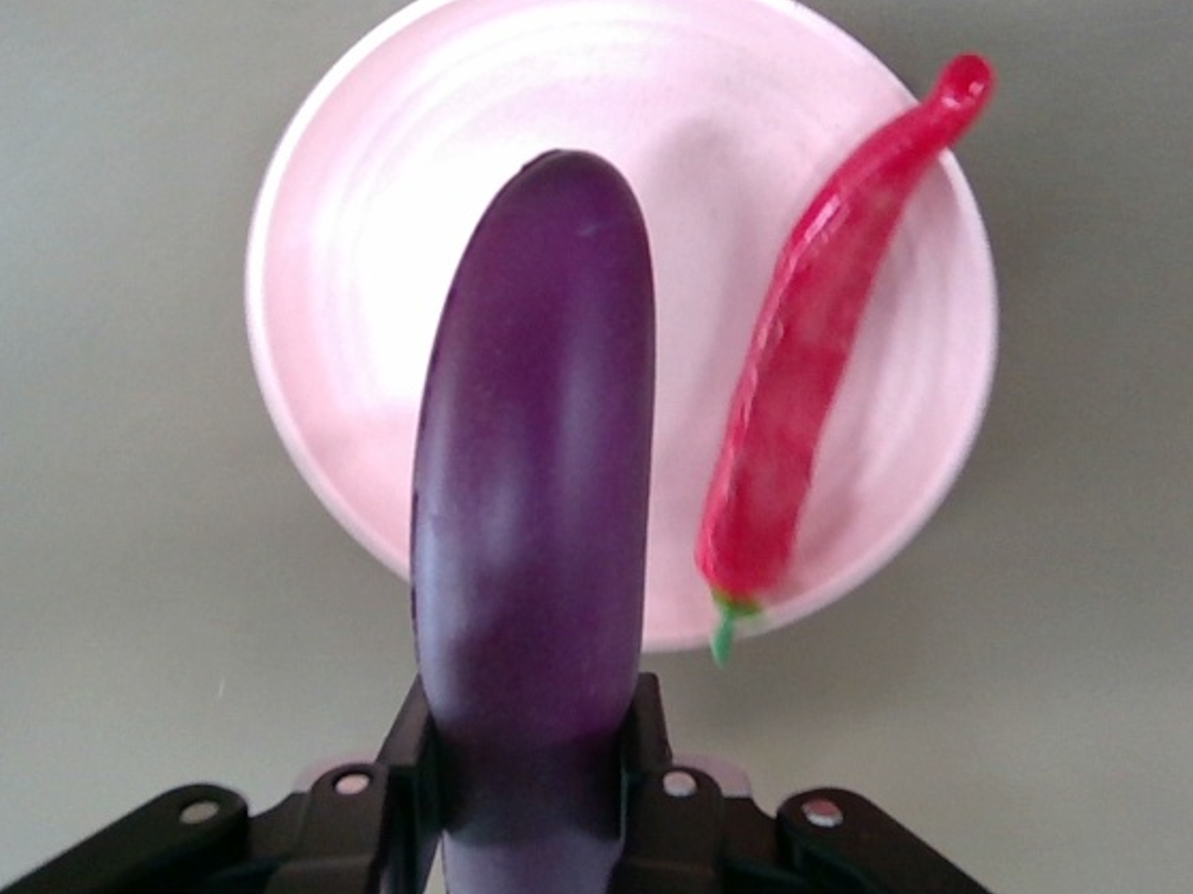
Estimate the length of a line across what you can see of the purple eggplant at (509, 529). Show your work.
True span ≈ 3.6 cm
Opposite edges: (411, 525), (646, 536)
Apparent span = √((646 - 411)² + (536 - 525)²) = 235 px
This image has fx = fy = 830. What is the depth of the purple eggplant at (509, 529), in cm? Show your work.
Depth = focal length × true span / apparent span = 830 × 3.6 / 235 = 12.7 cm
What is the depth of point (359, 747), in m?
0.353
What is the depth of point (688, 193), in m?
0.219
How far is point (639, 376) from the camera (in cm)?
12.4
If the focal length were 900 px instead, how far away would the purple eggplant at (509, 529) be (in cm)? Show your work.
Depth = focal length × true span / apparent span = 900 × 3.6 / 235 = 13.8 cm
